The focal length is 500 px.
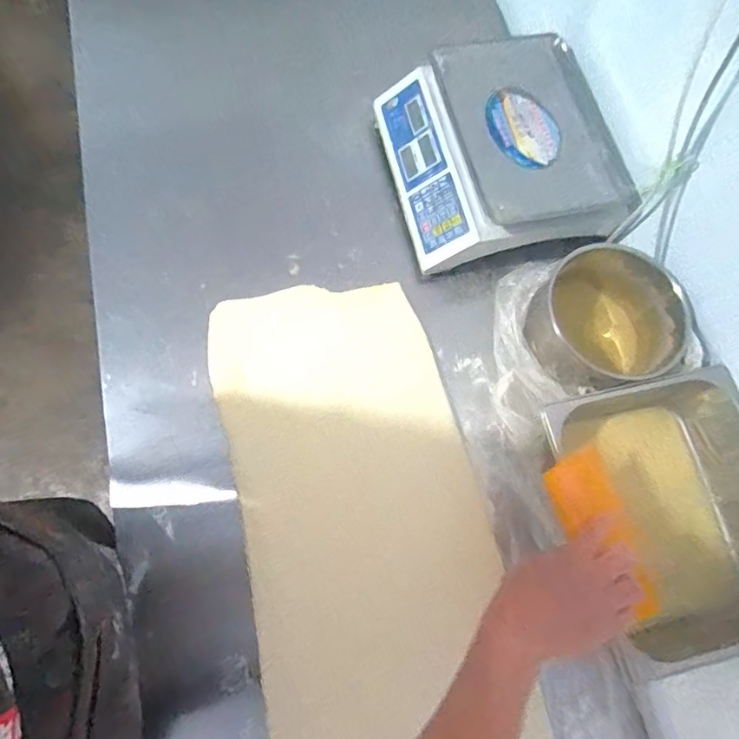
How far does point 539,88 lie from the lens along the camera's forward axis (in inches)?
30.40

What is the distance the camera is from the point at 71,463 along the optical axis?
1.519 meters

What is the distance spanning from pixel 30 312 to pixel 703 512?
1818 mm

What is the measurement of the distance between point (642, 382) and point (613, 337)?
0.144 m

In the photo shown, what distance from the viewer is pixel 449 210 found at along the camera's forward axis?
74.2 cm

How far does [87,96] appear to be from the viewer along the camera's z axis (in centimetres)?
83.8

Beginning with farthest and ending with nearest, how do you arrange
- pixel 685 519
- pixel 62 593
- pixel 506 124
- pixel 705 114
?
pixel 506 124 → pixel 685 519 → pixel 705 114 → pixel 62 593

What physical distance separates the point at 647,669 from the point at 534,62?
85.0cm

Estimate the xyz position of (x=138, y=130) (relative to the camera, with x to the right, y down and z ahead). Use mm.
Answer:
(-399, -412, 861)

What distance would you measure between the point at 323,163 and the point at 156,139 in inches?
11.50

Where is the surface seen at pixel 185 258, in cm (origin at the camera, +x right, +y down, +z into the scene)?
(-28.8, -17.4, 77.9)

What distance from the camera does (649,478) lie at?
69.6 cm

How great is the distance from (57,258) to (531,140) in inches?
60.75

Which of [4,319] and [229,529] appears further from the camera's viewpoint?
[4,319]

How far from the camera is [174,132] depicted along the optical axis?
0.857m

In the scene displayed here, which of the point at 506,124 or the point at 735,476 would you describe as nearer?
the point at 735,476

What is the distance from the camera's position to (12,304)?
1589 millimetres

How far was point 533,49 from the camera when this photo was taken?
0.785 m

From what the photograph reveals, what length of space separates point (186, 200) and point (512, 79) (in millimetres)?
546

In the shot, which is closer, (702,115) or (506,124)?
(702,115)

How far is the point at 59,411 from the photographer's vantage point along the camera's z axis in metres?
1.538

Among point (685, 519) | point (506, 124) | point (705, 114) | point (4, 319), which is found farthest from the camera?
point (4, 319)

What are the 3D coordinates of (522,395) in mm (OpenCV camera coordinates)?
(219, 37, 713)
